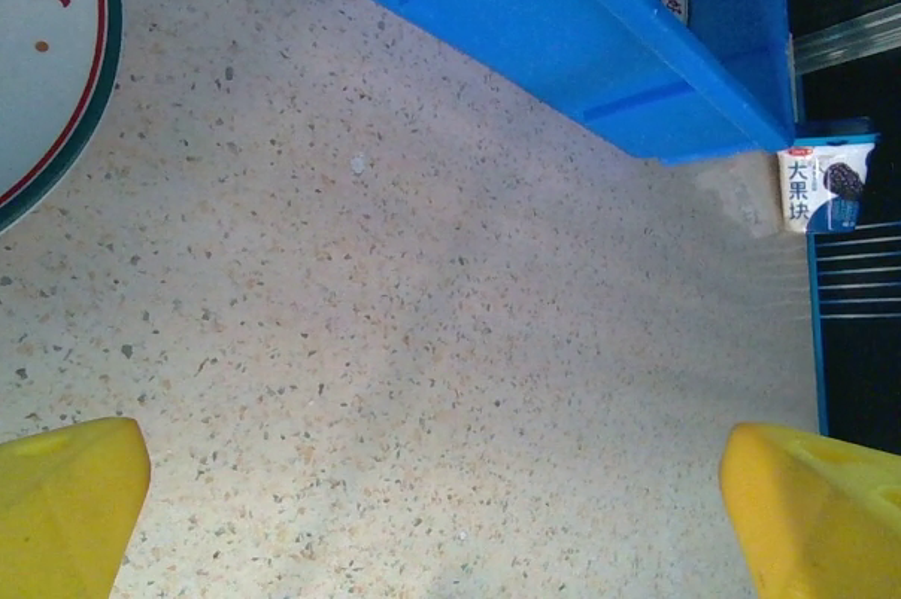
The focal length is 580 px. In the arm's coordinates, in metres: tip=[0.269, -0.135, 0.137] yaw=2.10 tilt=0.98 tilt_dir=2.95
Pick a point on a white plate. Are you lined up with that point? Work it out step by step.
White plate: pixel (33, 9)
Where the gripper would land if lowered straight down: (154, 405)
Gap right in the picture ≈ -0.048 m
Gap up in the picture ≈ 0.114 m
Picture right, in the arm's axes = (cos(yaw), sin(yaw)) = (cos(2.10), sin(2.10)) = (-0.505, 0.863)
Picture up, in the arm's axes = (-sin(yaw), cos(yaw)) = (-0.863, -0.505)
Move = gap right × picture right + gap up × picture up = -0.048 × (-0.505, 0.863) + 0.114 × (-0.863, -0.505) = (-0.074, -0.099) m
Target = tip + move = (0.269, -0.135) + (-0.074, -0.099) = (0.195, -0.234) m
Distance to move = √((-0.074)² + (-0.099)²) = 0.124 m
Lined up (within 0.02 m)? 0.124 ≥ 0.02, so no
